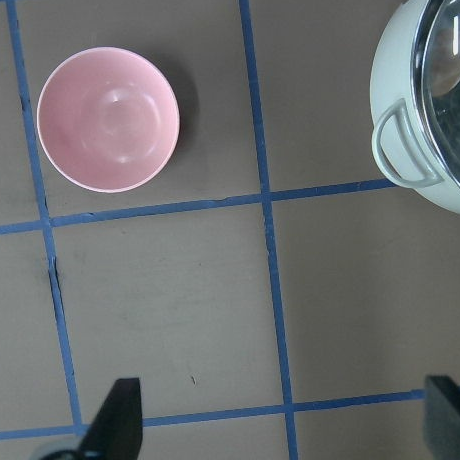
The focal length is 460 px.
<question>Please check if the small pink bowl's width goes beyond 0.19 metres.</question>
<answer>no</answer>
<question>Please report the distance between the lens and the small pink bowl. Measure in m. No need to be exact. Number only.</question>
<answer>0.48</answer>
